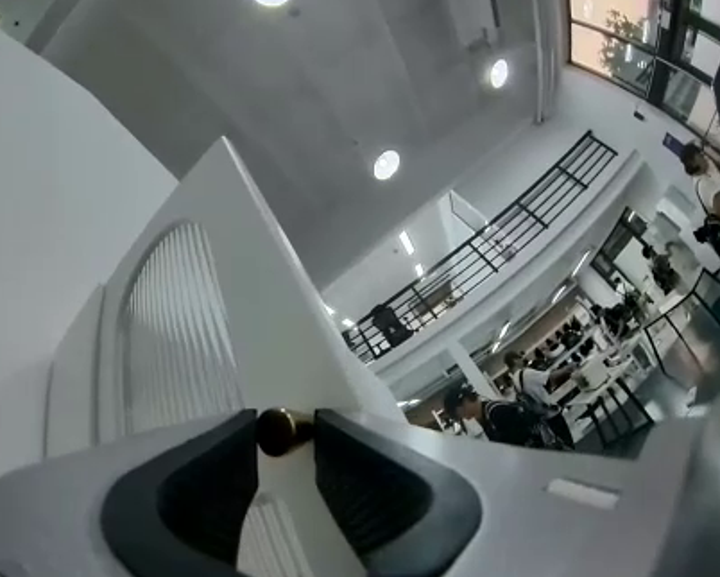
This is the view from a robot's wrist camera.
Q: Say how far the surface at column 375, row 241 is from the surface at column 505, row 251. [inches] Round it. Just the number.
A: 103
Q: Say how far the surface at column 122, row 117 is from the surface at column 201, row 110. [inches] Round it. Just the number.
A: 49
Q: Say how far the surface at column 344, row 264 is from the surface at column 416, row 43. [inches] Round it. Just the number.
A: 181
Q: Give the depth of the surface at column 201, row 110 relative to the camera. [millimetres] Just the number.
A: 3212
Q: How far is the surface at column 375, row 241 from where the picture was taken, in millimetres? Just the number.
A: 6009
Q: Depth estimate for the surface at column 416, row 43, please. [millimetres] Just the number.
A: 3944
